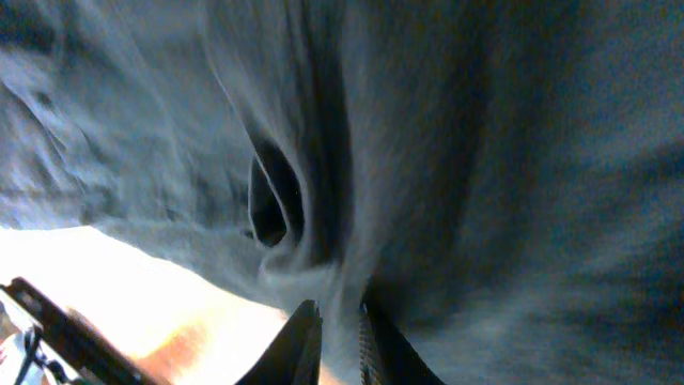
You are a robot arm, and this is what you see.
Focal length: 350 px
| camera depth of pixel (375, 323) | 7.7 centimeters |
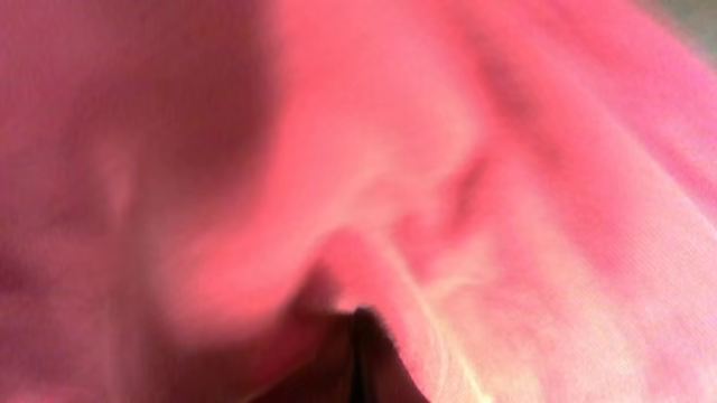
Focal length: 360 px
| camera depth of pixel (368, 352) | 7.1 centimeters |
